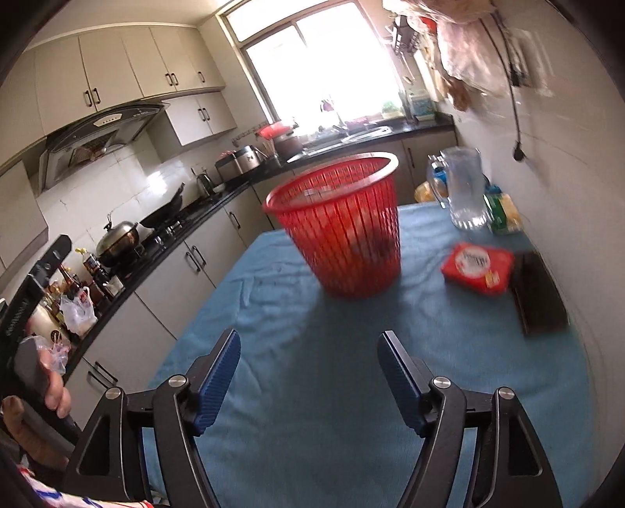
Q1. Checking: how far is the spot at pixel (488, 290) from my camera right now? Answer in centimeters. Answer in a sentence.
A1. Along the camera's viewing axis, the spot at pixel (488, 290) is 25.8 centimetres out.

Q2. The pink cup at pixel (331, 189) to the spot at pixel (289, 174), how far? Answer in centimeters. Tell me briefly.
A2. I can't spot any pink cup.

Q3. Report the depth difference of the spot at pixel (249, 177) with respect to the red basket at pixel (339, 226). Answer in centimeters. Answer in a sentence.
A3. The spot at pixel (249, 177) is more remote from the camera than the red basket at pixel (339, 226) by 138.6 centimetres.

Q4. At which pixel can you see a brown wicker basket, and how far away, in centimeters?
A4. I can't answer that: there isn't a brown wicker basket in the photo.

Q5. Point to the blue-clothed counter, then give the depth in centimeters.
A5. (312, 320), 37.3 centimetres

